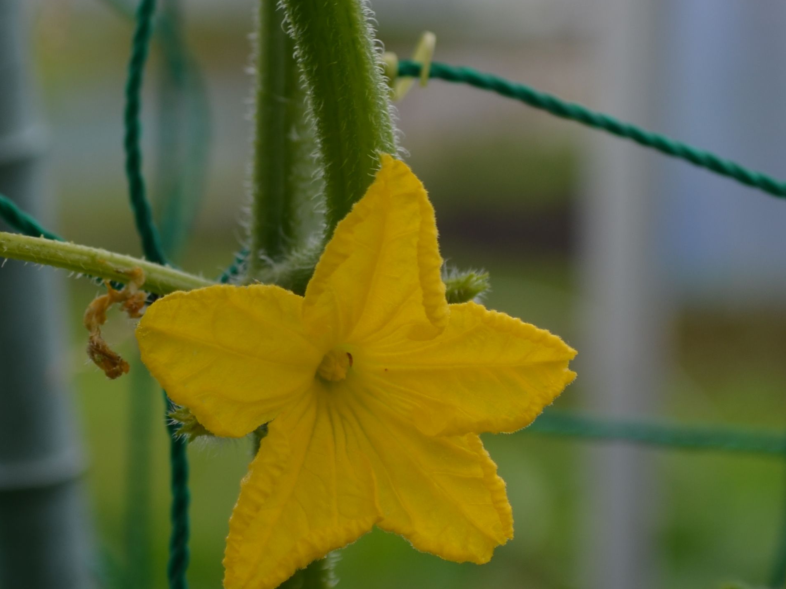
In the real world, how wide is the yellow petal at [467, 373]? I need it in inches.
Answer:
0.5 inches
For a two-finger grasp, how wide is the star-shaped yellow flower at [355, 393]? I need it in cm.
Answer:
3.9 centimeters
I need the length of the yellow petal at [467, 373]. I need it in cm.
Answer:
2.2 centimeters
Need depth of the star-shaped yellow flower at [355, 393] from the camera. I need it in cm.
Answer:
23.6 centimeters
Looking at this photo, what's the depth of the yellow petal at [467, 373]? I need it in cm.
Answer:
23.2 centimeters
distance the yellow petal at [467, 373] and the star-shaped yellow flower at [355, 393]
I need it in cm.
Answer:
1.2 centimeters
